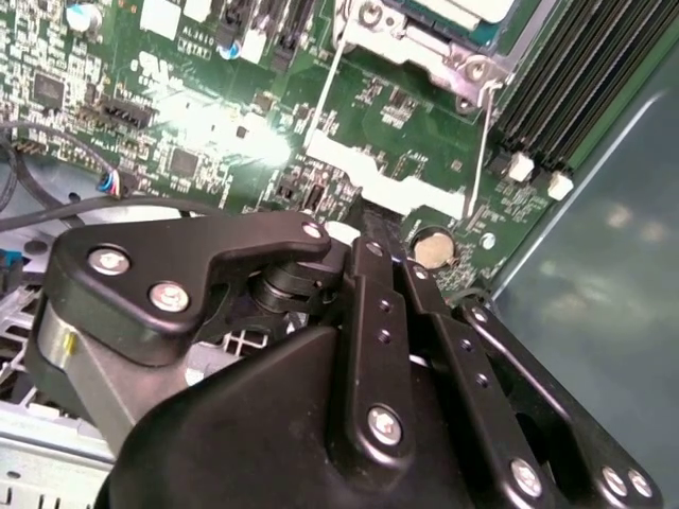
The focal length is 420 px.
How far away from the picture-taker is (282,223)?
0.368 ft

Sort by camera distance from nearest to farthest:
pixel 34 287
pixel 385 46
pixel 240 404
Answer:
1. pixel 240 404
2. pixel 385 46
3. pixel 34 287

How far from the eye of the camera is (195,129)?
0.589 ft

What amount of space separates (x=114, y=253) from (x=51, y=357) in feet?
0.072

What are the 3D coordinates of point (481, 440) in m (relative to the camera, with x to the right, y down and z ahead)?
(0.024, 0.031, 0.069)

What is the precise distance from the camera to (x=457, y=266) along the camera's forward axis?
21.7 cm

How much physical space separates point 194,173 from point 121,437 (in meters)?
0.145

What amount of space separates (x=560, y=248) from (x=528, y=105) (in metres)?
0.064

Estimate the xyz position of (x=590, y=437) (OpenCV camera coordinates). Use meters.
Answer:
(0.053, 0.039, 0.088)

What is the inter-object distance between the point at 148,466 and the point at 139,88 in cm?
16.2

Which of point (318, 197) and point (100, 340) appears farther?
point (318, 197)

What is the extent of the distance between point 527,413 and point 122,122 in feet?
0.589

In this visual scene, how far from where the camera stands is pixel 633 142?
16.8 centimetres

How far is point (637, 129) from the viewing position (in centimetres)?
16.9

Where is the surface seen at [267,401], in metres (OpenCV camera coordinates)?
(-0.011, 0.023, 0.066)

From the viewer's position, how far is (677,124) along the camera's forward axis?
0.153m

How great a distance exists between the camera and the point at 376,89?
0.562ft

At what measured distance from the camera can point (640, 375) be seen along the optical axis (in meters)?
0.144

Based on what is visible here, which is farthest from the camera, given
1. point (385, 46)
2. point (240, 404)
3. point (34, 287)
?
point (34, 287)

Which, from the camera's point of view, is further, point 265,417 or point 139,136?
point 139,136

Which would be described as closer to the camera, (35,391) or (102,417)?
(102,417)

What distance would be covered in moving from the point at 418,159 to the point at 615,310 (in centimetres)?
9.7

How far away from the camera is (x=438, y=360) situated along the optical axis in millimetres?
91
